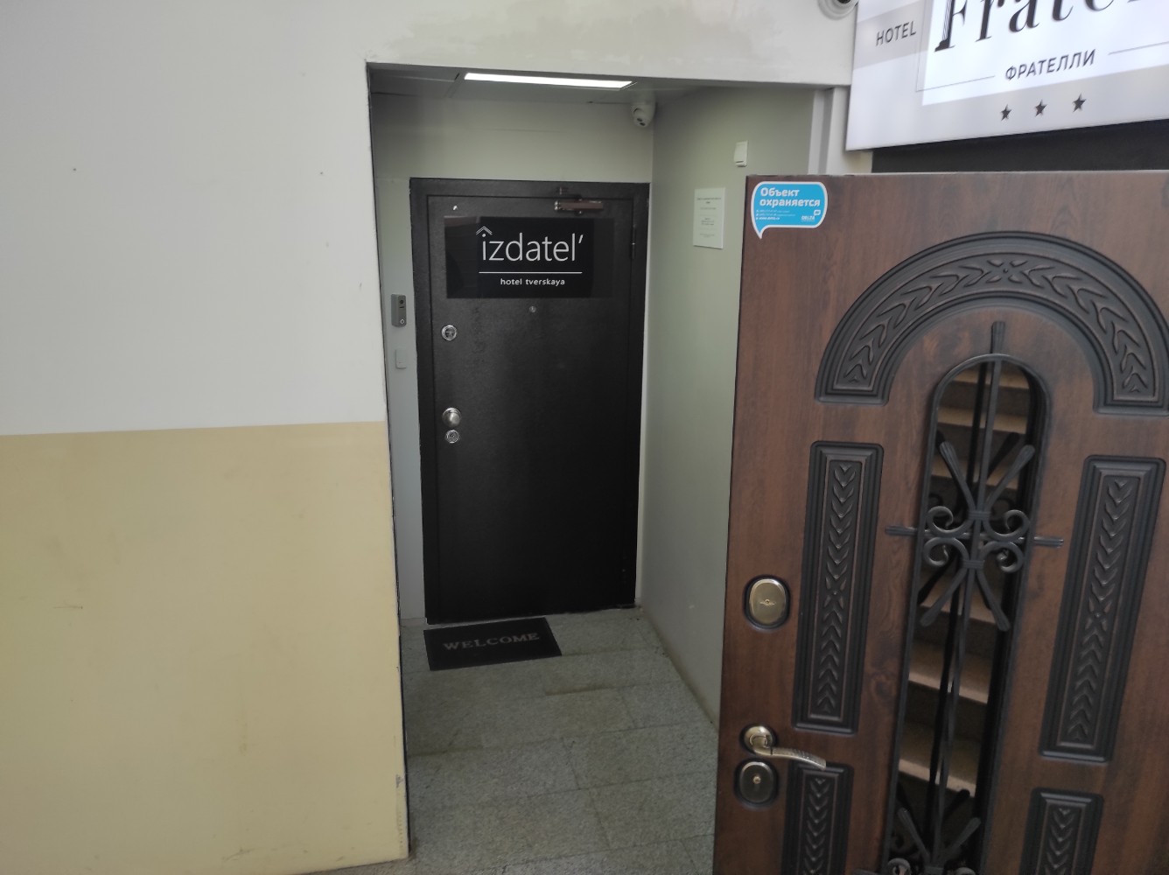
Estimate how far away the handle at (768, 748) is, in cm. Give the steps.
Endpoints: (747, 727), (823, 770)
Real span ≈ 16.2 cm
Span in the image = sqrt((823 - 747)^2 + (770 - 727)^2) = 87 px
Focal length ≈ 840 px
Distance from the camera = focal length * real span / span in the image = 840 * 16.2 / 87 = 156.4 cm
